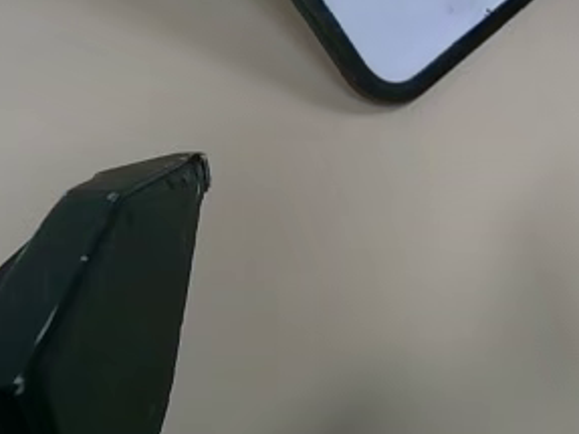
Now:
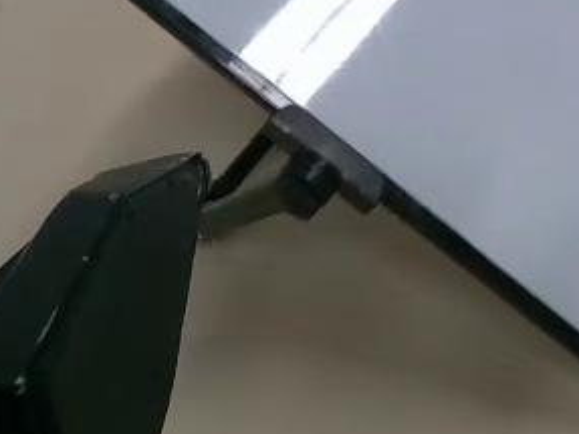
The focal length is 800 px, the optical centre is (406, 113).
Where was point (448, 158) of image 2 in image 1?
out of view
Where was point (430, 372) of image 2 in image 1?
[129, 4]
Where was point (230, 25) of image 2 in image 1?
out of view
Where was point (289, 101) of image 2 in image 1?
out of view
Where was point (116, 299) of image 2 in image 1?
on the gripper
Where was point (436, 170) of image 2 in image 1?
out of view
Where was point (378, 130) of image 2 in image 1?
out of view
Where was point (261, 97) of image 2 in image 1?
out of view
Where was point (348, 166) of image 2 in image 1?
out of view
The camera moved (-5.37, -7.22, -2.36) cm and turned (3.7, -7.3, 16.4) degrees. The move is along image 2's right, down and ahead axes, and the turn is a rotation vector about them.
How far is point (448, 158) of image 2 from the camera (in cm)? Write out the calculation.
Same point in image 1: out of view, so can't triangulate
Depth ≈ 20.6 cm
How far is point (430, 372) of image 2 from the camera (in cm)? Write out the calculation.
Same point in image 1: (129, 4)
Lens distortion: small
Without the rotation = (129, 4) rotated by (-3.7, 7.3, -16.4) degrees = (227, 124)
Disparity in y = 124 − 372 = -248 px
Pixels from centre = 124 − 113 = 11 px
Depth = (focal length × move down − pixels from centre × move ahead) / disparity = (800 × (-7.22) − 11 × (-2.36)) / (-248) = (-5776 − (-25.96)) / (-248) = -5750.04 / (-248) = 23.2 cm
